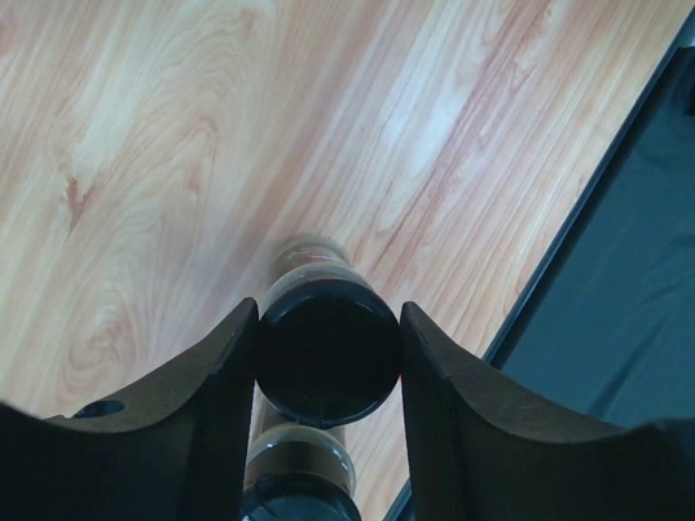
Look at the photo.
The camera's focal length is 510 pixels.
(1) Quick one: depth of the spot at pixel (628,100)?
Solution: Around 9.1 inches.
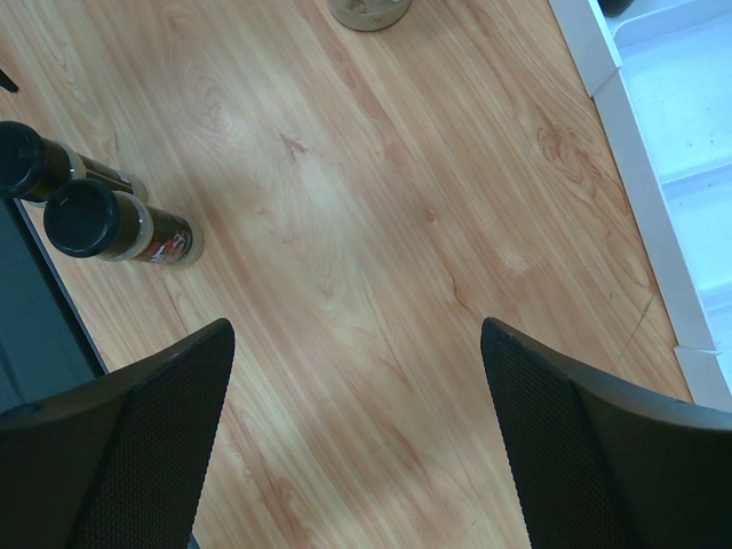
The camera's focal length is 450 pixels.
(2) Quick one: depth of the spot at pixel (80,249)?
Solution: Around 8.7 inches.
